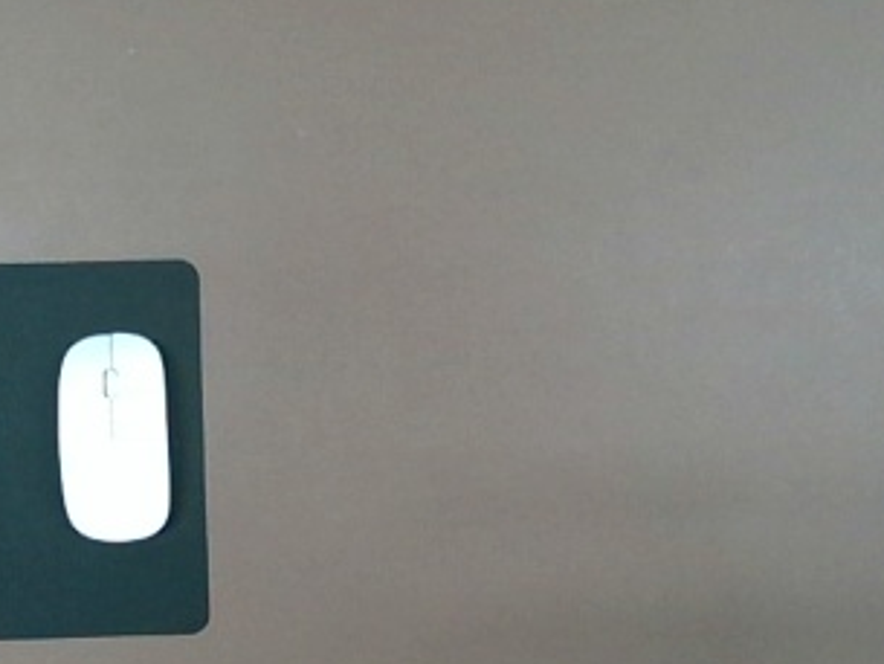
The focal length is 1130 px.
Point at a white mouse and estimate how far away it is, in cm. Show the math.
Location: (114, 410)
Edges: (114, 334), (114, 540)
Span in pixels = 540 − 334 = 206 px
Actual span ≈ 11.3 cm
Distance = focal length × actual span / span in pixels = 1130 × 11.3 / 206 = 62.0 cm
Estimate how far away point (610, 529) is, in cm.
64.0
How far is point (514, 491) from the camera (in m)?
0.636
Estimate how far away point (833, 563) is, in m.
0.647
